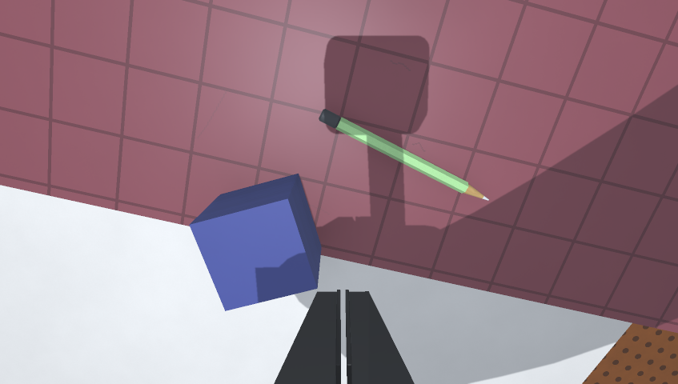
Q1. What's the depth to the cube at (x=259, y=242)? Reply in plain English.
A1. The camera's distance to the cube at (x=259, y=242) comes out to 0.186 m.

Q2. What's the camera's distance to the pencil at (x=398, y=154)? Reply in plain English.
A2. The scene depth at the pencil at (x=398, y=154) is 0.217 m.

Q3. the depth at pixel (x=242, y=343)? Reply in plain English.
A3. The camera sees pixel (x=242, y=343) at a depth of 0.263 m.

